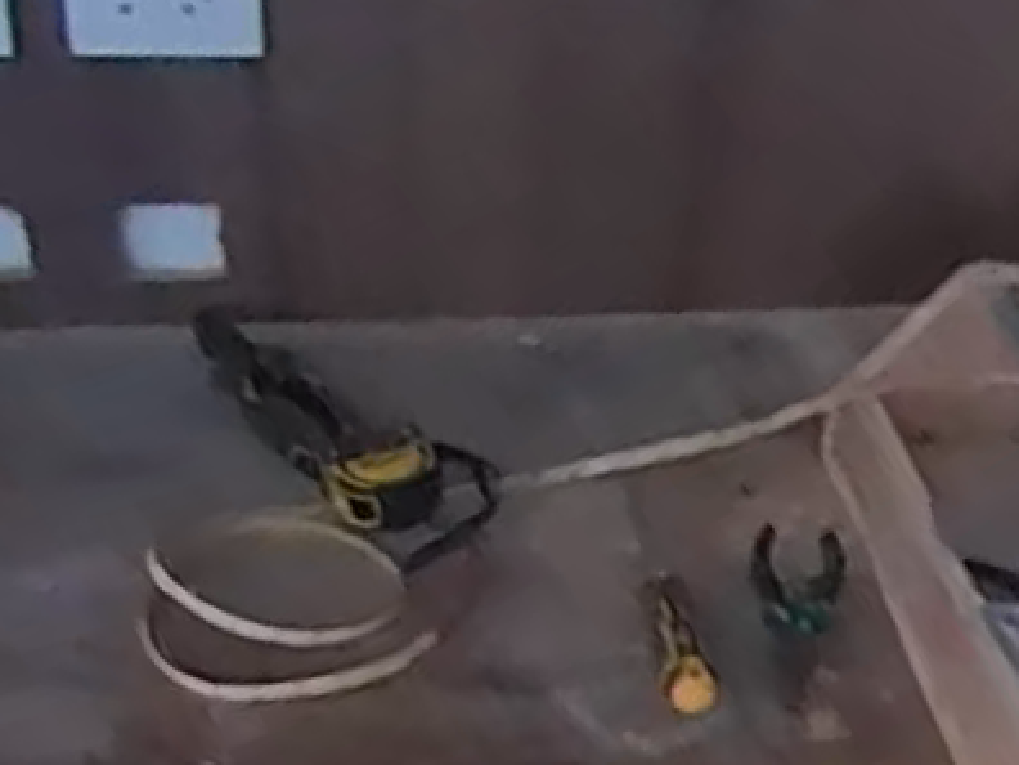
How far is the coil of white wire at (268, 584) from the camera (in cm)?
95.1
